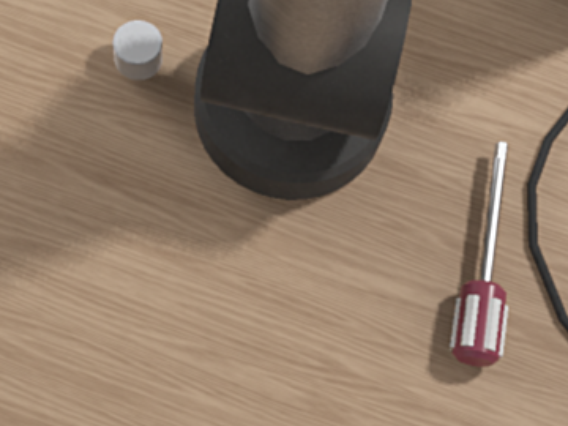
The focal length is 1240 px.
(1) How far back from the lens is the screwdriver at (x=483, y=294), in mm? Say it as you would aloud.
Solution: six hundred fifty-four millimetres
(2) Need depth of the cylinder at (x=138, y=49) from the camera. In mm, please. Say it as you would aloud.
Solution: six hundred eighty-six millimetres
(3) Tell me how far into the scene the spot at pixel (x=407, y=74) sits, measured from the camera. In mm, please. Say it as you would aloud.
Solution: seven hundred nineteen millimetres
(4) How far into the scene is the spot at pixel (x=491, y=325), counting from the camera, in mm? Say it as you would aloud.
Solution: six hundred forty-seven millimetres
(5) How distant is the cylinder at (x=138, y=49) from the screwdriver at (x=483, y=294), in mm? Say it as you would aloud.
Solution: two hundred thirty-one millimetres
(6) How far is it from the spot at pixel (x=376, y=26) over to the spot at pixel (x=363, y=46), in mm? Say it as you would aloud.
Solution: eleven millimetres
